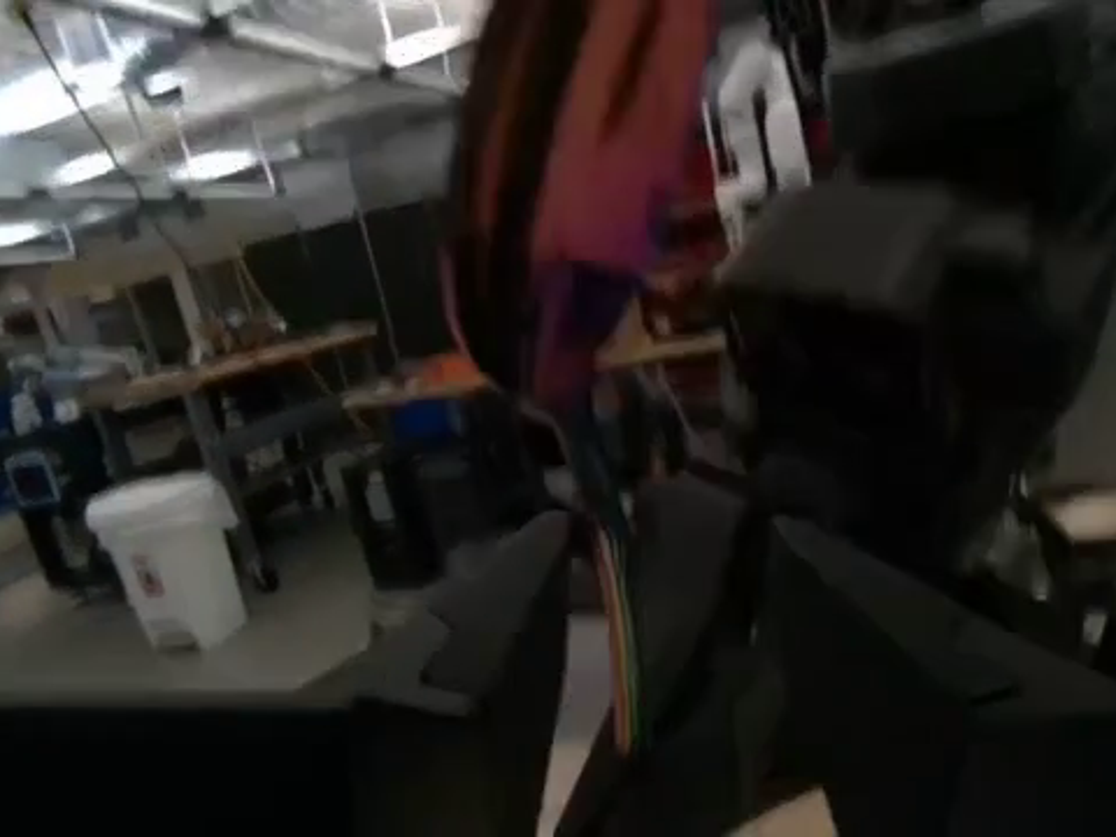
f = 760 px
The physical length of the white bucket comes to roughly 0.68 metres.
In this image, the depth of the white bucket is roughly 2.74 metres.
